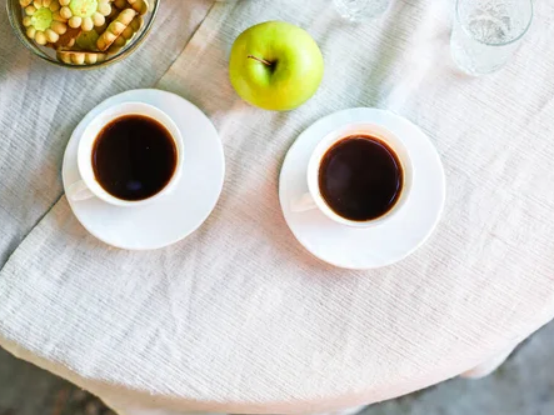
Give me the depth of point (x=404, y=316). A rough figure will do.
91 cm

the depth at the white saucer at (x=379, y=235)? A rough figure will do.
91 cm

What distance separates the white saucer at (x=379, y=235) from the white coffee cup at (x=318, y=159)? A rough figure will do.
8 cm

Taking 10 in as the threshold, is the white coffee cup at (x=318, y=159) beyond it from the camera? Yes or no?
yes

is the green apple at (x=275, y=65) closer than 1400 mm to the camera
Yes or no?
yes

